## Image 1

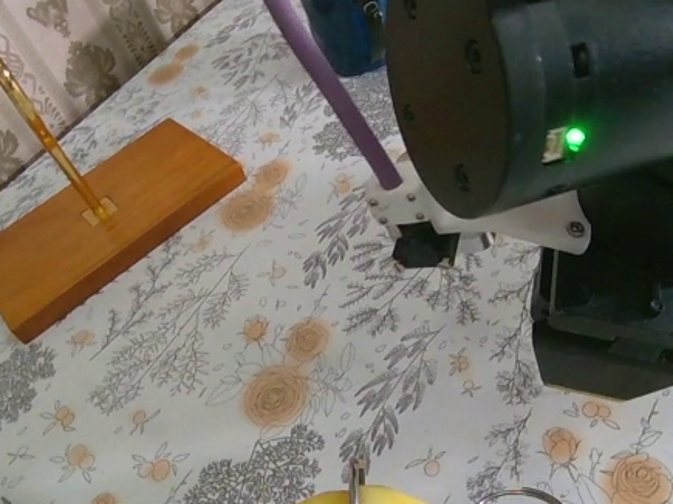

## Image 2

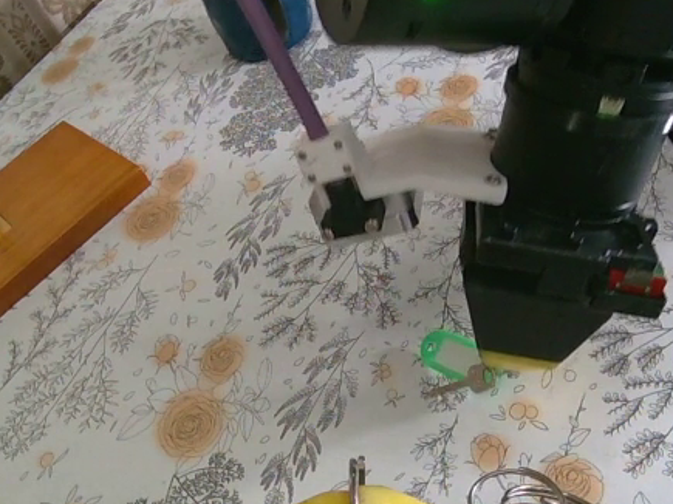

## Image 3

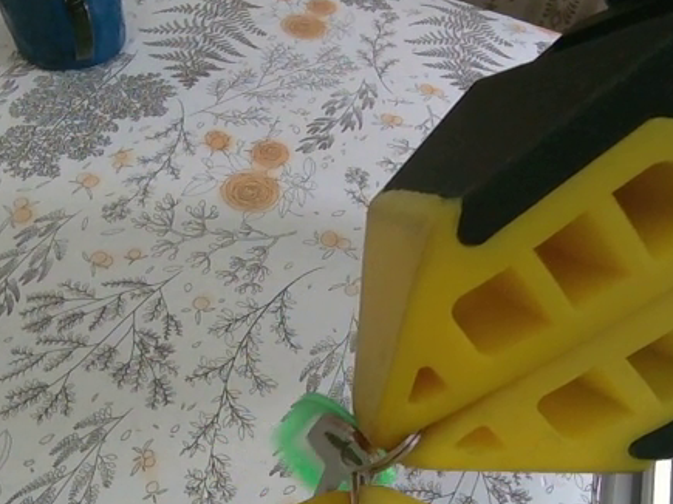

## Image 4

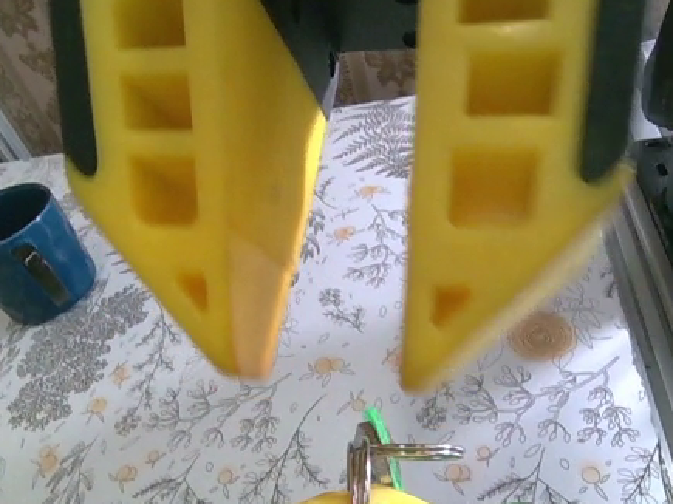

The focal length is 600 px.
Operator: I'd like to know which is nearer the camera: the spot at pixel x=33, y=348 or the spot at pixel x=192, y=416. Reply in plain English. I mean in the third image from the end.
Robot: The spot at pixel x=192, y=416 is nearer.
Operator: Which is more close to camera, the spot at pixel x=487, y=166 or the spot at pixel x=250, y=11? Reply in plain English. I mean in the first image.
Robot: Closer: the spot at pixel x=487, y=166
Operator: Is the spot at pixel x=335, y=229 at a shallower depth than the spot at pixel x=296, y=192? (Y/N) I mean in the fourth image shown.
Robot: N
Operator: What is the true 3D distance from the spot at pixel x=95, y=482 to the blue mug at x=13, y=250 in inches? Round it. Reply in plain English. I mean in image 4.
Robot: ~7 in
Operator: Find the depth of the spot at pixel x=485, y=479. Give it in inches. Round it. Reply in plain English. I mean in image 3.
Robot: 12 in.
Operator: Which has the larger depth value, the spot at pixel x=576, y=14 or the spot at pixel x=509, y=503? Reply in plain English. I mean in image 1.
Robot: The spot at pixel x=509, y=503, by depth.
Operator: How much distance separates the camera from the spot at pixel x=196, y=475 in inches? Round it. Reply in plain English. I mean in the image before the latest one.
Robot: 11 in from the camera.
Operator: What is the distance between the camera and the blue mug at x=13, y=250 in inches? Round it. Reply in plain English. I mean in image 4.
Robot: 18 in, roughly.
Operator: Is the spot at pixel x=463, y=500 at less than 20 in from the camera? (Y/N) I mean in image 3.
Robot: Y
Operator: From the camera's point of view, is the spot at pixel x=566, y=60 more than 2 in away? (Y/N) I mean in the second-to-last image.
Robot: Y
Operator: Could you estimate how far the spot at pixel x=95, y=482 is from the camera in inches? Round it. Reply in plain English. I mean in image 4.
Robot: Estimated at 14 in.
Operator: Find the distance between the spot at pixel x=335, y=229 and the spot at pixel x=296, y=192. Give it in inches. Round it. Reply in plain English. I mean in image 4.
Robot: Estimated: 15 in.
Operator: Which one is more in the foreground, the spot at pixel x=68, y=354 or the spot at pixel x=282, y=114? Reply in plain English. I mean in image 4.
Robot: The spot at pixel x=282, y=114 is closer.
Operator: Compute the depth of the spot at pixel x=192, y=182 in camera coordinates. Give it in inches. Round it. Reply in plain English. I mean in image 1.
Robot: Approximately 19 in.
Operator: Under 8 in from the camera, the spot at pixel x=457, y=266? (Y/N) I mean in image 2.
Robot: N
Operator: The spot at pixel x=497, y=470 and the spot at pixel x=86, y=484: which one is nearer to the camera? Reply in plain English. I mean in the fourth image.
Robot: The spot at pixel x=497, y=470 is closer.
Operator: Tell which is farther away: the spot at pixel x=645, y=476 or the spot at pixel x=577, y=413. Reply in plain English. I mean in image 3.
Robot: The spot at pixel x=645, y=476 is further away.
